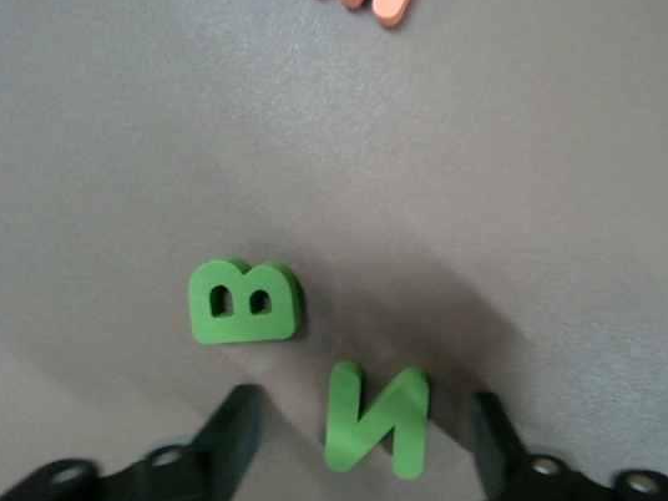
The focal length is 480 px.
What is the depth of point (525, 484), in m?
0.10
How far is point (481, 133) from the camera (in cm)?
14.3
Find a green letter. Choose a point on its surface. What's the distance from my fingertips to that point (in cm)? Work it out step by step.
Where the fingertips would meet: at (364, 421), depth ~ 16.4 cm
Green letter: at (398, 410), depth ~ 14.2 cm
Ahead = object depth - fingertip depth = 14.2 - 16.4 = -2.2 cm
Right of the fingertips ~ 1.1 cm
Down from the fingertips ~ -1.2 cm
Distance = sqrt(ahead**2 + right**2 + down**2) = sqrt((-2.2)**2 + 1.1**2 + (-1.2)**2) = 2.7 cm
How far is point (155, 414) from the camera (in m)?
0.15
